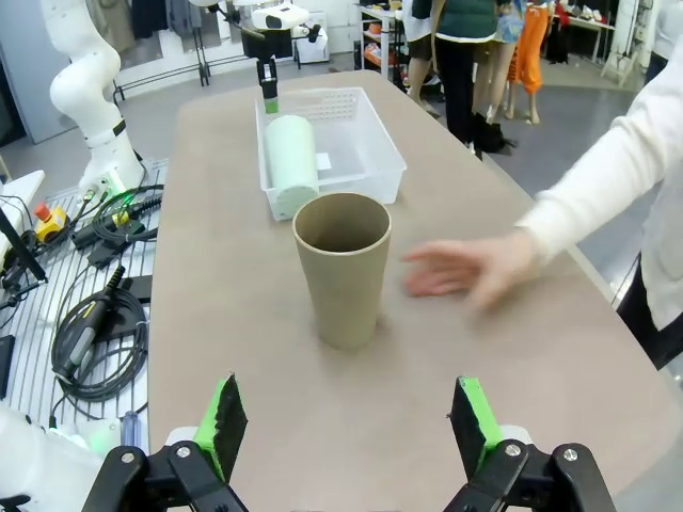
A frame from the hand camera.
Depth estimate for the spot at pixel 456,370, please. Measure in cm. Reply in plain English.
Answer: From where the picture was taken, the spot at pixel 456,370 is about 40.2 centimetres away.
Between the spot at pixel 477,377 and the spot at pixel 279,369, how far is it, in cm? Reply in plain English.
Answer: The spot at pixel 279,369 and the spot at pixel 477,377 are 21.7 centimetres apart.
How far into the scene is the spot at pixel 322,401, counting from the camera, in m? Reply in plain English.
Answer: The spot at pixel 322,401 is at a depth of 0.385 metres.
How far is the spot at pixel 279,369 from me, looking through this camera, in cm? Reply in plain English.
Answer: The spot at pixel 279,369 is at a depth of 41.3 centimetres.
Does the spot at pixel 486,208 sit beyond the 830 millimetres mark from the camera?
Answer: nope
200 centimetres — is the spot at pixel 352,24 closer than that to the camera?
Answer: nope
